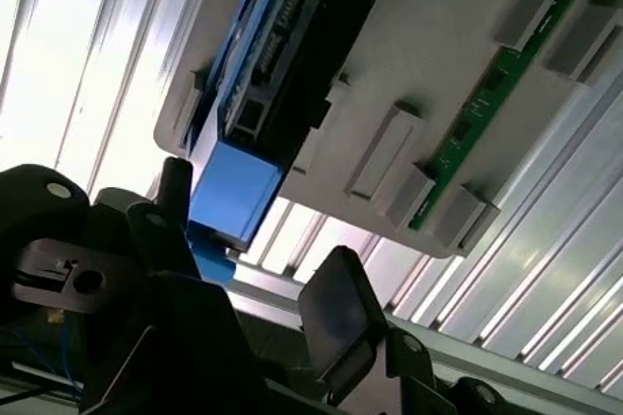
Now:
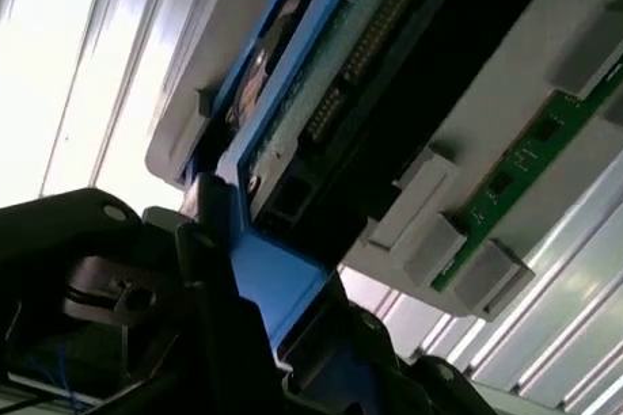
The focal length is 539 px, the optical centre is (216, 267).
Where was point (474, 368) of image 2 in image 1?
[441, 321]
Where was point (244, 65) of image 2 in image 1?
[228, 44]
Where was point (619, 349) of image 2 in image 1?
[568, 302]
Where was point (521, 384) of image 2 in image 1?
[484, 336]
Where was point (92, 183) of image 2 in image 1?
[102, 150]
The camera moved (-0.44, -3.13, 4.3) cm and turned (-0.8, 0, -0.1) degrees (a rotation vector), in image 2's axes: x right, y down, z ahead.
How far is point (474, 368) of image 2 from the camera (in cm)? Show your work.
Match in image 1: (441, 321)
Lens distortion: small
With the camera's turn undone = (441, 321) rotated by (0.8, 0, 0.1) degrees = (441, 314)
Parallax in y = 314 - 368 = -54 px
Pixels from centre = 314 - 267 = 47 px
Depth = (focal length * move down - pixels from centre * move ahead) / parallax = (539 * (-3.13) - 47 * 4.3) / (-54) = (-1687.07 - 202.1) / (-54) = -1889.17 / (-54) = 35.0 cm
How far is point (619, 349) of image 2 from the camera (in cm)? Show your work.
Match in image 1: (568, 302)
Lens distortion: too large to triangulate
Estimated depth: about 33.3 cm
